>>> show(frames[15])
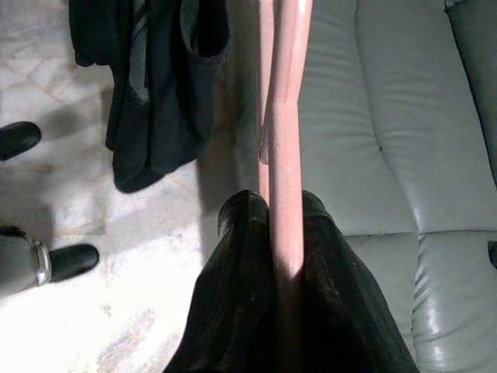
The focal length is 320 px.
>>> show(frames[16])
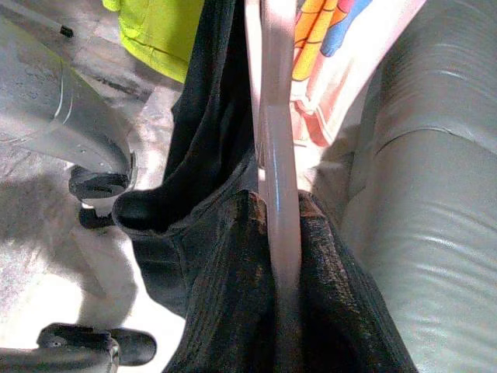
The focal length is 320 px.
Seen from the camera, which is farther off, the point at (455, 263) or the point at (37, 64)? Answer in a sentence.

Comparing the point at (455, 263) with the point at (37, 64), the object at greater depth is the point at (455, 263).

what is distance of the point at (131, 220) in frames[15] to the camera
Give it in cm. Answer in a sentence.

The depth of the point at (131, 220) in frames[15] is 72 cm.

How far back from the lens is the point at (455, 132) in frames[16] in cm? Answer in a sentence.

The z-distance from the camera to the point at (455, 132) in frames[16] is 55 cm.

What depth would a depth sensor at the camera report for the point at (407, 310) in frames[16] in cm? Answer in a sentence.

Relative to the camera, the point at (407, 310) in frames[16] sits at a depth of 41 cm.

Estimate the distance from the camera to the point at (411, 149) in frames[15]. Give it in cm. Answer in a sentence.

The point at (411, 149) in frames[15] is at a depth of 57 cm.

